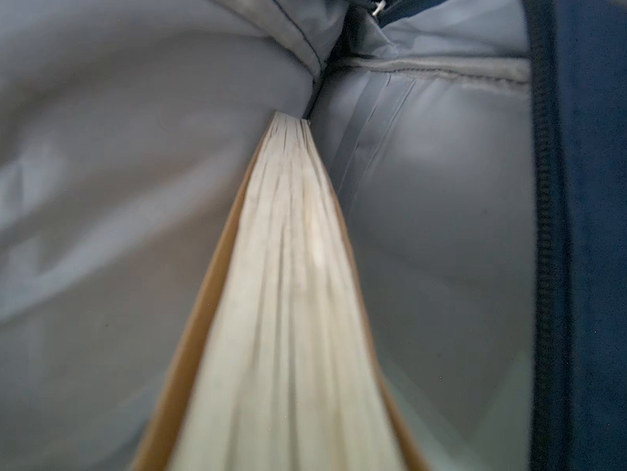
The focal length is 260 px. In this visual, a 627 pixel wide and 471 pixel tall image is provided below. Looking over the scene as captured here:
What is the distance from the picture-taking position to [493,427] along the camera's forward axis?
0.083m

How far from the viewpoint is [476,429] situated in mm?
69

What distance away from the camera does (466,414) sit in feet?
0.241

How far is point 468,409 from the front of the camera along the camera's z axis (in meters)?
0.087
